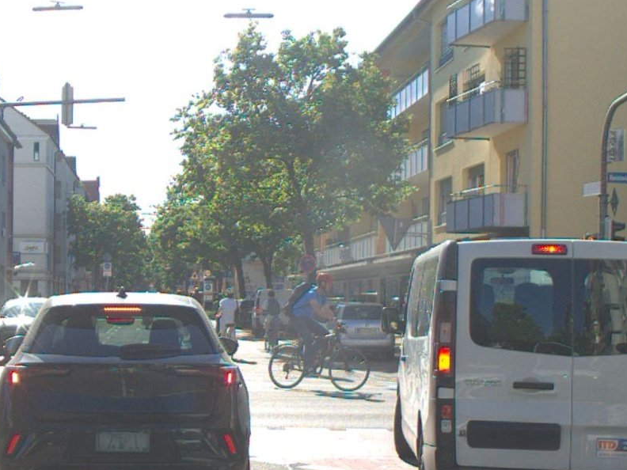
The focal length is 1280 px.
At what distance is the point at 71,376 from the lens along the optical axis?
8108 mm

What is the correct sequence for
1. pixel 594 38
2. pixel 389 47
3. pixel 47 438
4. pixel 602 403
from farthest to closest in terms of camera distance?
pixel 389 47
pixel 594 38
pixel 602 403
pixel 47 438

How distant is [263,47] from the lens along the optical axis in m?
46.1

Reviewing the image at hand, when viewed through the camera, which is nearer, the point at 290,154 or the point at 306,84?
the point at 290,154

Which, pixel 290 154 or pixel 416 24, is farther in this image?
pixel 416 24

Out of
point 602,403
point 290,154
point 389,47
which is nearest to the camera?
point 602,403

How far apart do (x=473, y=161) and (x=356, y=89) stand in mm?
4513

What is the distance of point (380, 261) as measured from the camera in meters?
55.4

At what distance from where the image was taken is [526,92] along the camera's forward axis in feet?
121

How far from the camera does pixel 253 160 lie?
48281 mm

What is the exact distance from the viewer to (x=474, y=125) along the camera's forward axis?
38291 mm

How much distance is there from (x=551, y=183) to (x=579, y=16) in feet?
14.8

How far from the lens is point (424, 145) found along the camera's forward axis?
50.0 meters

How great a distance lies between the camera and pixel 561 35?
36860mm

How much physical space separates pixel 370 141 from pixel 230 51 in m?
6.84

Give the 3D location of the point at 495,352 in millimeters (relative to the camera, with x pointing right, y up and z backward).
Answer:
(1202, -749, -8700)

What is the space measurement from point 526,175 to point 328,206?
10.7m

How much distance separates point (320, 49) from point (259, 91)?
9.80 ft

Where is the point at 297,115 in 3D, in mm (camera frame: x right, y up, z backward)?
(-540, 3667, -41872)

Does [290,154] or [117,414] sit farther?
[290,154]

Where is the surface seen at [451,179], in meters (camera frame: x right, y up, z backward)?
(4.78, 1.86, -45.63)

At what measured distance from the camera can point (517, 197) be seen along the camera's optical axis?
121 ft

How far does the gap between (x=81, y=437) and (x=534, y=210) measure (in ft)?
96.9
